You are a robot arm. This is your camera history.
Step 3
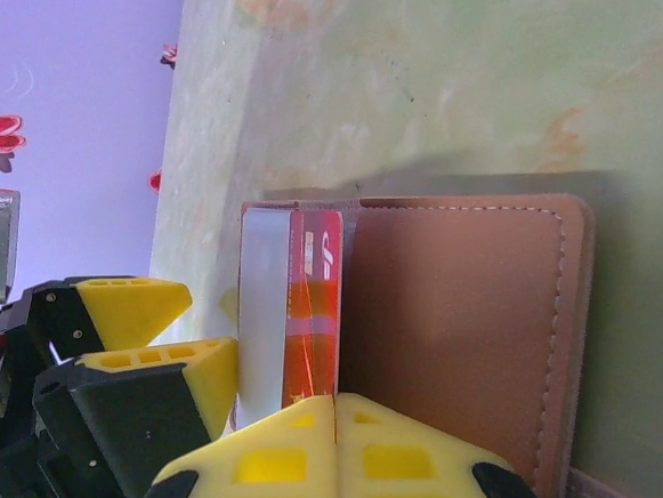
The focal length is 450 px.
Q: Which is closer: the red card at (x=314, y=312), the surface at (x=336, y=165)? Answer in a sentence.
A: That's the red card at (x=314, y=312).
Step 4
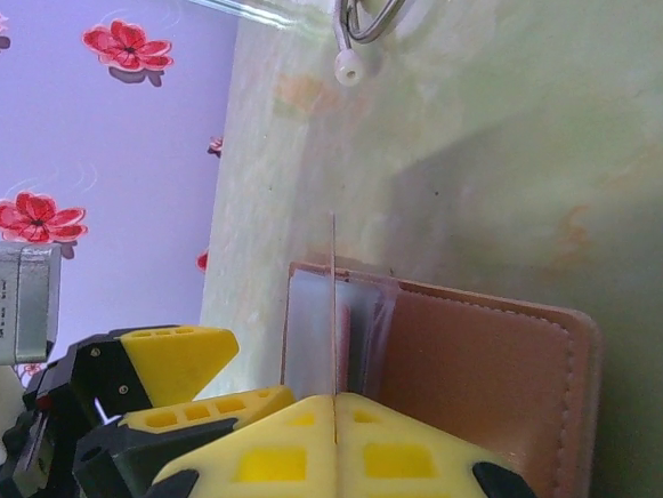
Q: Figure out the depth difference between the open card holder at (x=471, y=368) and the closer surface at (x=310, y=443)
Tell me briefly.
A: By about 23 millimetres.
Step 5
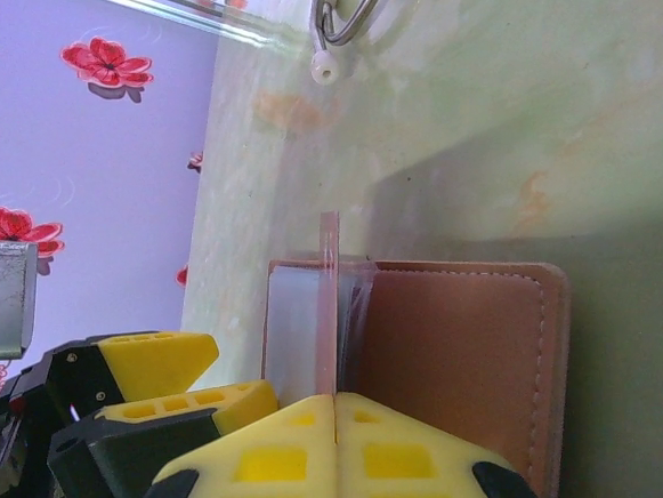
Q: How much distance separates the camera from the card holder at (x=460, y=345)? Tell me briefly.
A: 92 millimetres.
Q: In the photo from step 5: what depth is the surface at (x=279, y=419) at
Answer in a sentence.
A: The depth is 80 millimetres.
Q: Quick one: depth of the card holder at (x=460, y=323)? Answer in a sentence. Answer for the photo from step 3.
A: The depth is 87 millimetres.
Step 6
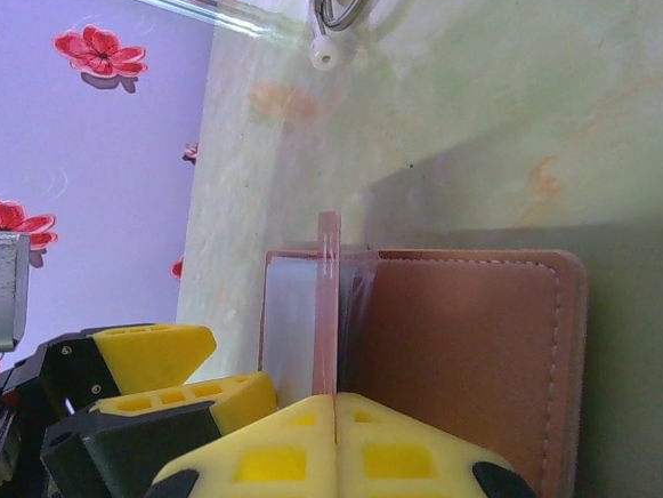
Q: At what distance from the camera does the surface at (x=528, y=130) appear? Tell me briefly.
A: 91 millimetres.
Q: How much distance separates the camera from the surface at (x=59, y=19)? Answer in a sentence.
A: The surface at (x=59, y=19) sits about 603 millimetres away.
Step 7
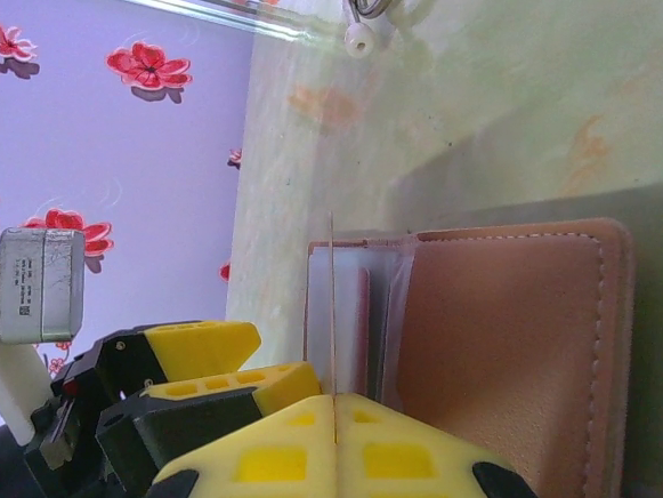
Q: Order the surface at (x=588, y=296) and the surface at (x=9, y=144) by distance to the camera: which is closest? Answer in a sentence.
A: The surface at (x=588, y=296) is nearer.
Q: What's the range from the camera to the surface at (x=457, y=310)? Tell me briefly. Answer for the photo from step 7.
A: Somewhere near 103 millimetres.
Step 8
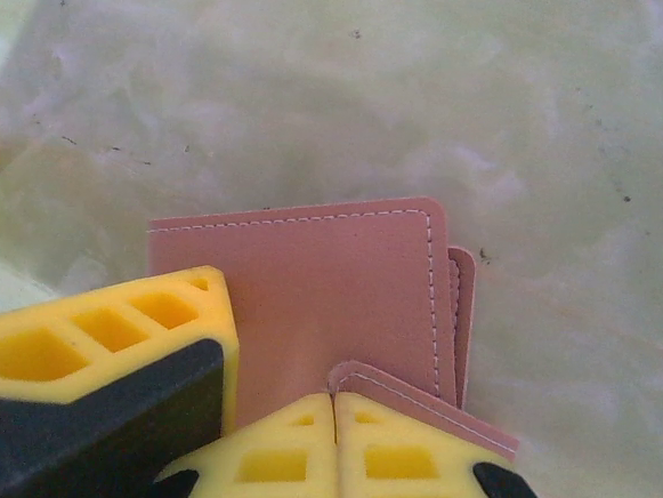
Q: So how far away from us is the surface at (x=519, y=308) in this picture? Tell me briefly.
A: Looks like 98 millimetres.
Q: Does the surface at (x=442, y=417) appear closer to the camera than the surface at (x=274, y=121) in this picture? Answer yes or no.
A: yes
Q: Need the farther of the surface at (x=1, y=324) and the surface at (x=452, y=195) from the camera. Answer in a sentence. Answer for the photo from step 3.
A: I'd go with the surface at (x=1, y=324).
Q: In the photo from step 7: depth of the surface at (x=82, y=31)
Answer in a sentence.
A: It's about 629 millimetres away.
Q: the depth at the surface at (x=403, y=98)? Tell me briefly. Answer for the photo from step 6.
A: Estimated at 136 millimetres.
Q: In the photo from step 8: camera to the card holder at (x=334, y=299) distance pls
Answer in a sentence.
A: That's 97 millimetres.
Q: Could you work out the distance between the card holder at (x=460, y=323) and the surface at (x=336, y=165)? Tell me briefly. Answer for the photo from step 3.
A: About 77 millimetres apart.
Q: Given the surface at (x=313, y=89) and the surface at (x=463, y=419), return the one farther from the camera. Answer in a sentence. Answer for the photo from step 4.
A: That would be the surface at (x=313, y=89).
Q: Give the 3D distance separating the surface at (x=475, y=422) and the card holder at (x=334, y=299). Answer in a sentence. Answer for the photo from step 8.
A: It's about 38 millimetres.
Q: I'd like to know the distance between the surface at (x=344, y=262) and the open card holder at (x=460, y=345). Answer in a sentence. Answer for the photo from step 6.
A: I get 51 millimetres.
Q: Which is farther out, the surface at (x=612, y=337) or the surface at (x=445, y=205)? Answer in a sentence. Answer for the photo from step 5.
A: It's the surface at (x=445, y=205).
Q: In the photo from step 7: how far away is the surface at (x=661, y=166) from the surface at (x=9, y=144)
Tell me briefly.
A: Roughly 724 millimetres in a straight line.
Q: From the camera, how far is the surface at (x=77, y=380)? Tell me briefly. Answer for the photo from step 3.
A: Close to 146 millimetres.
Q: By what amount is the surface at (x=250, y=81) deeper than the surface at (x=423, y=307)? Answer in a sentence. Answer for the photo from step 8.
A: The surface at (x=250, y=81) sits 21 millimetres further back.
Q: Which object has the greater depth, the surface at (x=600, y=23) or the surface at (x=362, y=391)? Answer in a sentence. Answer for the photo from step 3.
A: The surface at (x=362, y=391) is farther.
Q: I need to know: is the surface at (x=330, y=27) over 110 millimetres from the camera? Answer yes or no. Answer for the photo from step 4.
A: yes
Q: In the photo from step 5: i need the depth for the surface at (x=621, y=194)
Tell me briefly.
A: 73 millimetres from the camera.
